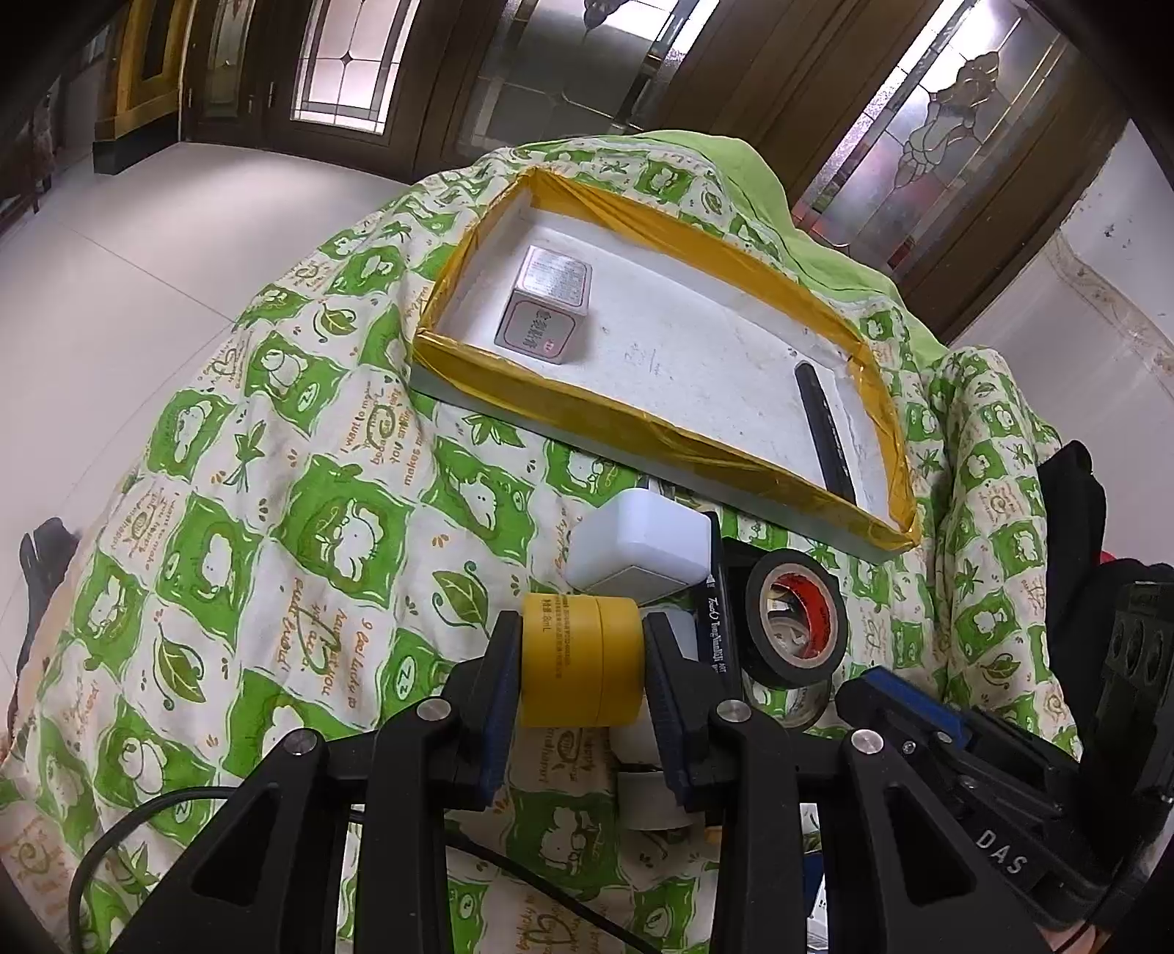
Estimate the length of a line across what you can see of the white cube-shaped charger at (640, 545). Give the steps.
Real size ≈ 5.4 cm
Opposite edges: (571, 531), (711, 561)
Size in pixels = √((711 − 571)² + (561 − 531)²) = 143 px
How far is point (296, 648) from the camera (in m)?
0.110
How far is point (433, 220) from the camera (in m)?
0.229
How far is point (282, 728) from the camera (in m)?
0.101
